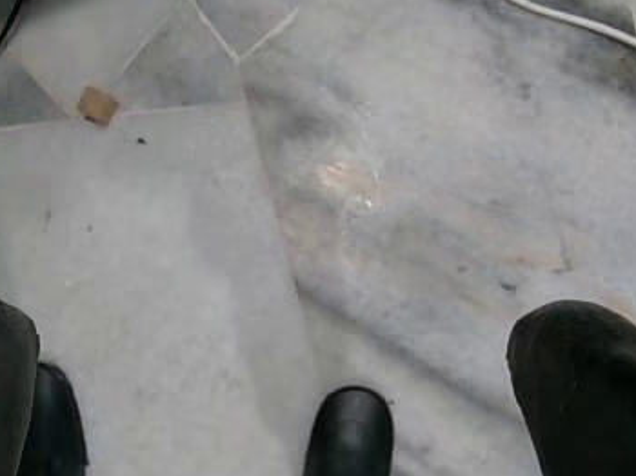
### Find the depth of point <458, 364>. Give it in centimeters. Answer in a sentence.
From the lens, point <458, 364> is about 62.8 cm away.

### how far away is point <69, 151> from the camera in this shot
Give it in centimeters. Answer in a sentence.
The camera sees point <69, 151> at a depth of 65.8 cm.

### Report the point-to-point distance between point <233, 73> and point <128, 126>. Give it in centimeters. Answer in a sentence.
The straight-line distance between point <233, 73> and point <128, 126> is 10.5 cm.

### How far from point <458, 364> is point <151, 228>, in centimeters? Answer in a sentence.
Point <458, 364> lies at a distance from point <151, 228> of about 29.1 cm.

